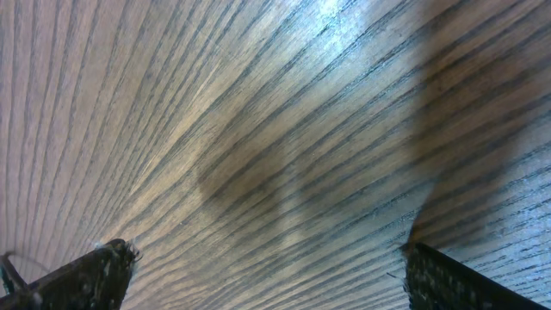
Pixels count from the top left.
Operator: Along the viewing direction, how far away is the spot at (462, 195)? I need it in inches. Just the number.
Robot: 3.4
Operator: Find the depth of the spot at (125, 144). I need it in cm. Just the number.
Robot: 13.6
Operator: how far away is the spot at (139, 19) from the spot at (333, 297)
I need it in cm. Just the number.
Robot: 14.0
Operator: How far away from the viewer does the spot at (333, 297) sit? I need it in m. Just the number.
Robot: 0.124
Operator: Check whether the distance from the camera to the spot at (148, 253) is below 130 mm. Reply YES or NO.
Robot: NO.
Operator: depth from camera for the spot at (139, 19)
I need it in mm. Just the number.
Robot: 104
